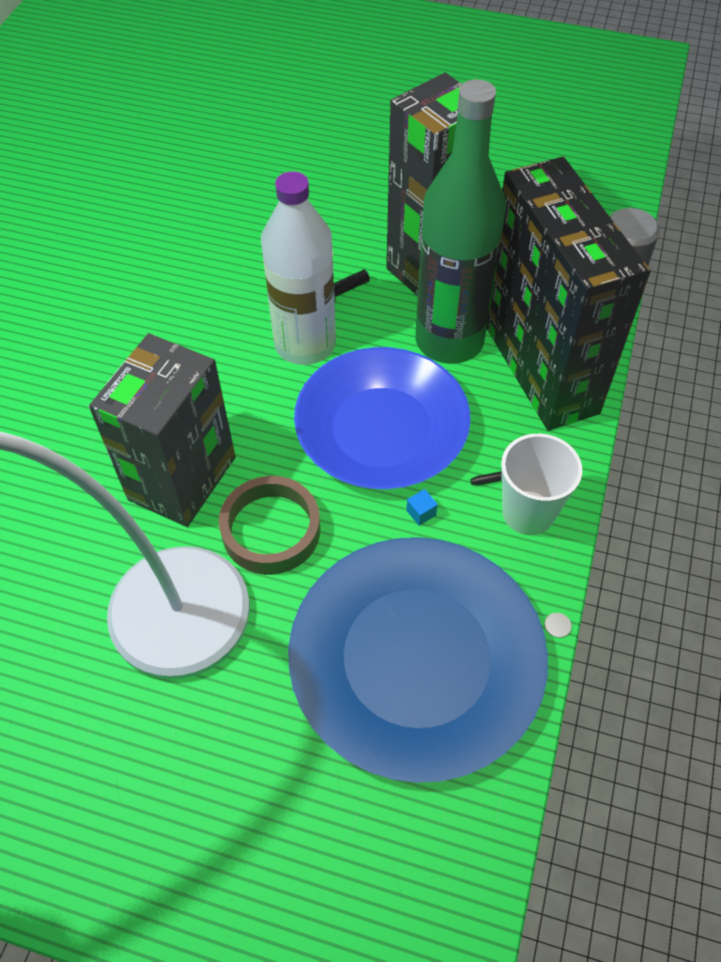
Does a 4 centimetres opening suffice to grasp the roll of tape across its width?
no
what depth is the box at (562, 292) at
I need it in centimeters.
Its depth is about 82.1 centimetres.
